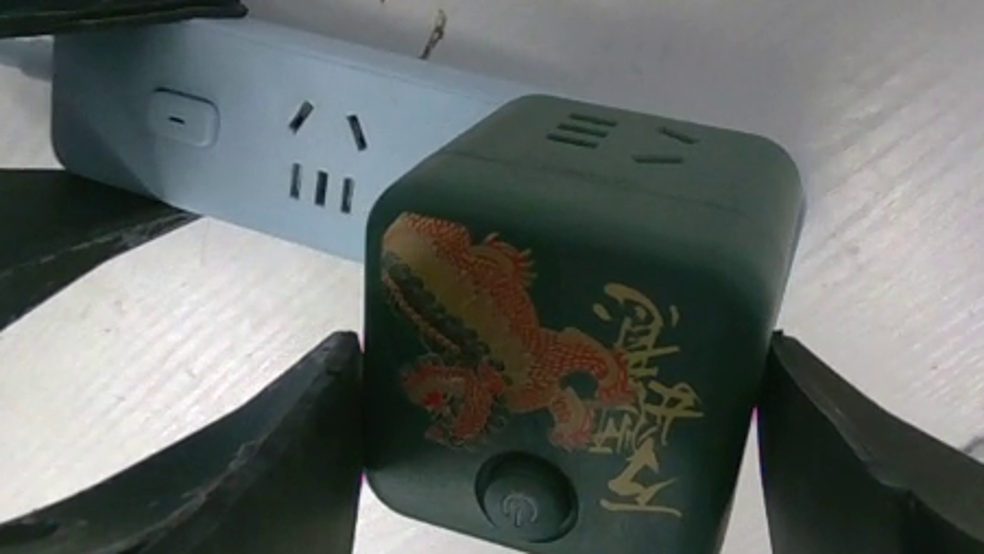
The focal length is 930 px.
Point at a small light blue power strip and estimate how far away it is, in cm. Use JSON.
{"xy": [256, 121], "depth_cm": 20.0}
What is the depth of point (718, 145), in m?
0.156
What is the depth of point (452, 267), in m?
0.121
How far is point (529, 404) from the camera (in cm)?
12.5
